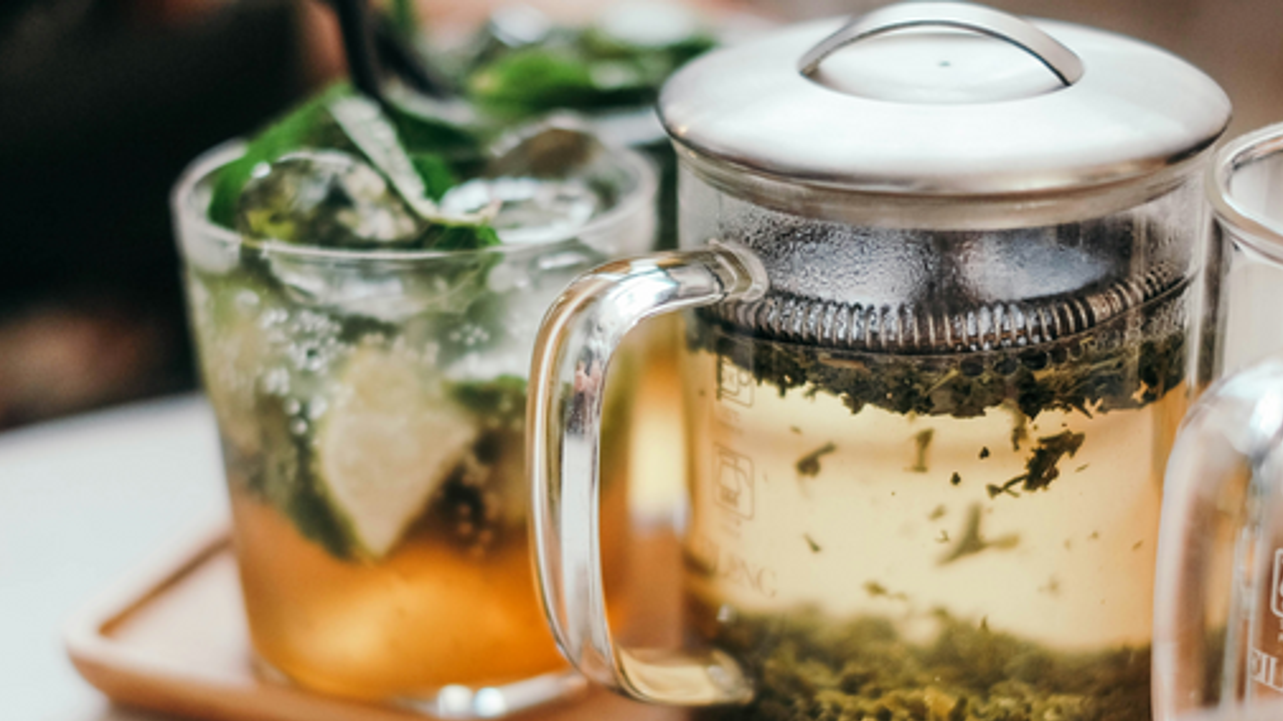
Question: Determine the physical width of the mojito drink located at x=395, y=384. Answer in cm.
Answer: ~8.0 cm

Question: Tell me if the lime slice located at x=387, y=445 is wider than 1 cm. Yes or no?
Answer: yes

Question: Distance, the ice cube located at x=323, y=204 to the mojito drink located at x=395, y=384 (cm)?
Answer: ~3.9 cm

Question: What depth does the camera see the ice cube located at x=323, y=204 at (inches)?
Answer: ~15.9 in

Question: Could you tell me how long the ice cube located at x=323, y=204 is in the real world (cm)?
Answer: ~3.3 cm

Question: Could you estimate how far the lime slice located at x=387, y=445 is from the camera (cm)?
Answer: ~40.0 cm

